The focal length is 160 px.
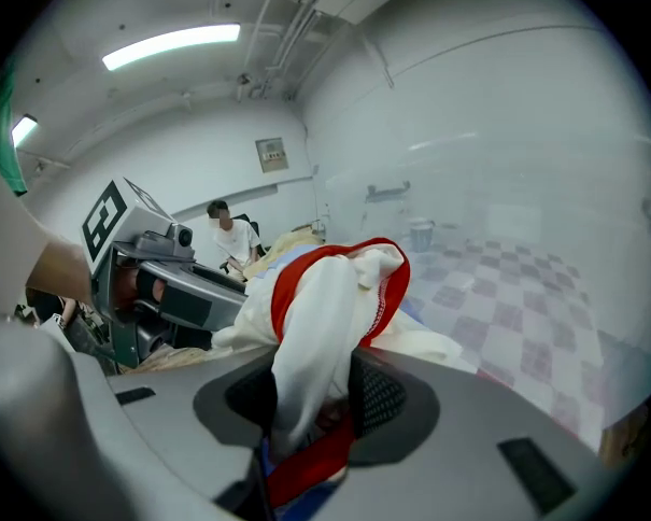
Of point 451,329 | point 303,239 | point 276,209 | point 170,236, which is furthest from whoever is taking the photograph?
point 276,209

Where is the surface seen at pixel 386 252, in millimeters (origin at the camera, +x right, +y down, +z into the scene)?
(43, -6, 110)

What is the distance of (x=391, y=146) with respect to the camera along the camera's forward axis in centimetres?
145.9

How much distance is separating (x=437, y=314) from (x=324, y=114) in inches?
110.74

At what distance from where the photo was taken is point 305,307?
8.4 centimetres

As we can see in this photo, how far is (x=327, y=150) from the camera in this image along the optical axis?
7.261ft

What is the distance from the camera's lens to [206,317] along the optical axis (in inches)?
3.54

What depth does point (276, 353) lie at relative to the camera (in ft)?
0.261

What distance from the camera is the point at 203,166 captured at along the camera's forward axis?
183.4 cm

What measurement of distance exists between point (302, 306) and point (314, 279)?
17 mm

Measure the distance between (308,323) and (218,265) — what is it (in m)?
2.815

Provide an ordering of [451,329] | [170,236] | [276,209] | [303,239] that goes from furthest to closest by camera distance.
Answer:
[276,209] → [303,239] → [451,329] → [170,236]

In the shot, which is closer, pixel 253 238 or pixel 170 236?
pixel 170 236

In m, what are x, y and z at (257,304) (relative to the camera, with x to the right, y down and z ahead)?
(-0.044, 0.029, 0.099)

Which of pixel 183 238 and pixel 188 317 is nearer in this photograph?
pixel 188 317

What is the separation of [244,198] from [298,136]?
4.739 feet

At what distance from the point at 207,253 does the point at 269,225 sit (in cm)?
110.8

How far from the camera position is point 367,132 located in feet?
5.232

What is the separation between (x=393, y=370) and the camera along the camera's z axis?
64 millimetres

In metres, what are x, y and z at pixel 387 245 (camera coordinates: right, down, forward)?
(0.043, -0.010, 0.109)

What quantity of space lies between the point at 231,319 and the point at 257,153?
2897mm

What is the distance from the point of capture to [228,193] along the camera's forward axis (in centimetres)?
212.9

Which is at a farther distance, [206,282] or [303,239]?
[303,239]
